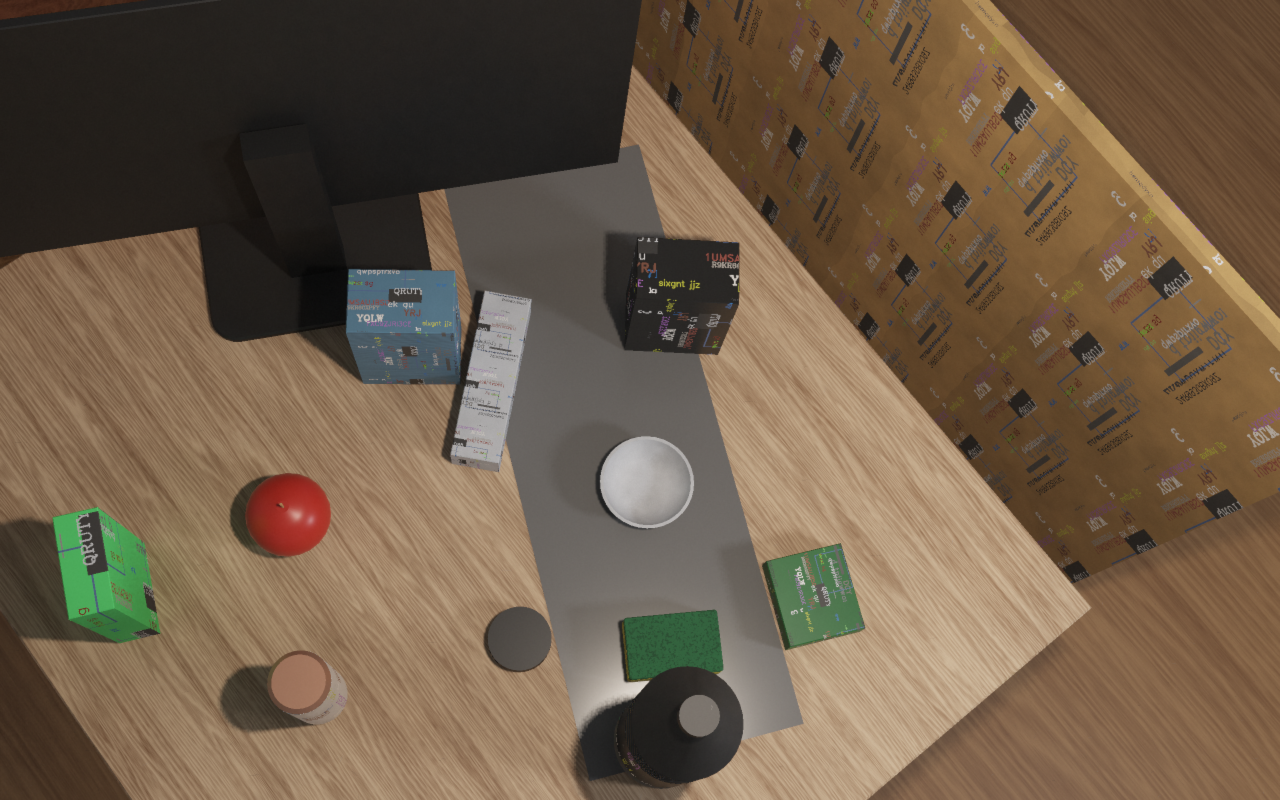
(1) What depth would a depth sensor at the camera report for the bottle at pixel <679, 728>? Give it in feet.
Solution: 3.6
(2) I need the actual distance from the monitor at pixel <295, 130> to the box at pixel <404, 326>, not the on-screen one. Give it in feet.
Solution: 0.6
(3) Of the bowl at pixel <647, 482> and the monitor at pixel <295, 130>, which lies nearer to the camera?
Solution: monitor
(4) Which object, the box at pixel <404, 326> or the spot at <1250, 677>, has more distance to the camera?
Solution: spot at <1250, 677>
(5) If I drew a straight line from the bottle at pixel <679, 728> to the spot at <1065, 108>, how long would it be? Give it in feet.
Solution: 2.0
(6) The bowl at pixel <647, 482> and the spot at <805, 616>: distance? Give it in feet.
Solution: 0.7
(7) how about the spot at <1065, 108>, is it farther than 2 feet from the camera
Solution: Yes.
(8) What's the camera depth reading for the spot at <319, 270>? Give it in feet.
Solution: 4.8
